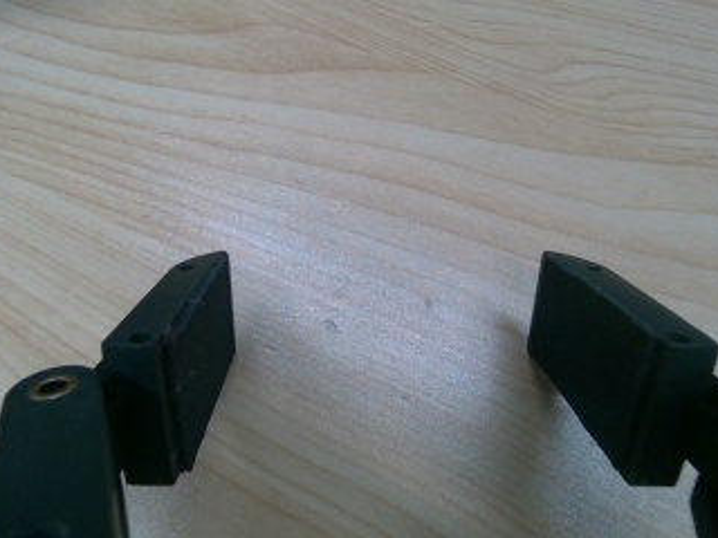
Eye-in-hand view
Which is nearer in depth, pixel [171, 308] or pixel [32, 59]?
pixel [171, 308]
Of pixel [216, 480] and pixel [548, 182], which has the smaller depth?
pixel [216, 480]
Range to pixel [355, 106] in millimeters? Leave out the unit.
140
